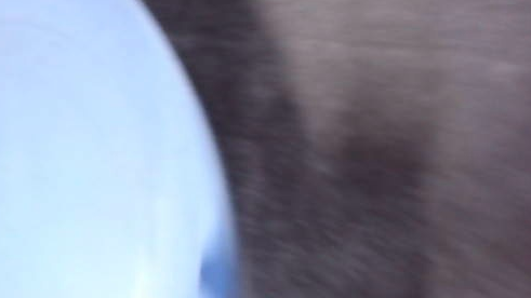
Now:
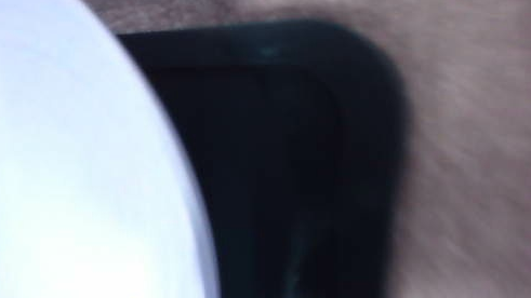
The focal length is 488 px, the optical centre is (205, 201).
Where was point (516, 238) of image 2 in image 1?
out of view
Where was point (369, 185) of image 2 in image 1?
out of view
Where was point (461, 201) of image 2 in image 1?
out of view
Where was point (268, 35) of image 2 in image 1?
out of view
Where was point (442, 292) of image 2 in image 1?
out of view
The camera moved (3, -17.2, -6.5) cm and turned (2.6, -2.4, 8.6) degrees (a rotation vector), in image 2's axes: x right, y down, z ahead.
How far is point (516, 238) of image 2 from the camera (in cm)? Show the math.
Match in image 1: out of view, so can't triangulate
Depth by eye ~ 10.9 cm
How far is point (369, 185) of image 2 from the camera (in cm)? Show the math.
Match in image 1: out of view, so can't triangulate
Depth by eye ~ 11.8 cm
